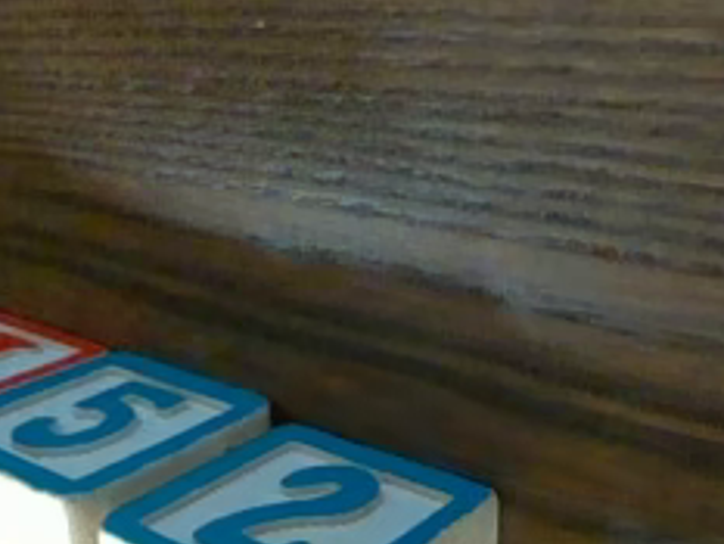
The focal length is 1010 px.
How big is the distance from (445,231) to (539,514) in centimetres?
3.1

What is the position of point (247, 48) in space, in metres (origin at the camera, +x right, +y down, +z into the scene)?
(-0.012, -0.024, 0.112)

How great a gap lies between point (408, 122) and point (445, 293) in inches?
0.69

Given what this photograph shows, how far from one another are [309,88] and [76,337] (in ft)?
0.184

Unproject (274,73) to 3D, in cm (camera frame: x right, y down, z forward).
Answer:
(-0.9, -2.1, 11.0)

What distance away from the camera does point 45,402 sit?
0.396ft

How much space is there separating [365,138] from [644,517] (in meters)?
0.047

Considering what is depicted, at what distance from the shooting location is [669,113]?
0.084 metres

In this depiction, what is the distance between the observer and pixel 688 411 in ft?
0.291

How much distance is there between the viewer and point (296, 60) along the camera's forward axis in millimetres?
108

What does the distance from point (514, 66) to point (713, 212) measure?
0.022m

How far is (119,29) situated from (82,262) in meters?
0.033

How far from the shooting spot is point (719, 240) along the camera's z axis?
0.084 metres

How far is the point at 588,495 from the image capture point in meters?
0.097

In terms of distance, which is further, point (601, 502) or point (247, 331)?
point (247, 331)

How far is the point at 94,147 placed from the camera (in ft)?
0.433

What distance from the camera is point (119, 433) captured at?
11.3 centimetres

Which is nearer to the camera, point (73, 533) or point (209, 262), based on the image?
point (73, 533)

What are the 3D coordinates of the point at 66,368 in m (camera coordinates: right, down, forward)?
(-0.038, 0.013, 0.132)

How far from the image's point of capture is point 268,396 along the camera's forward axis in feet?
0.402

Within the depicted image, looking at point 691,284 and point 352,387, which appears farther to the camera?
point 352,387
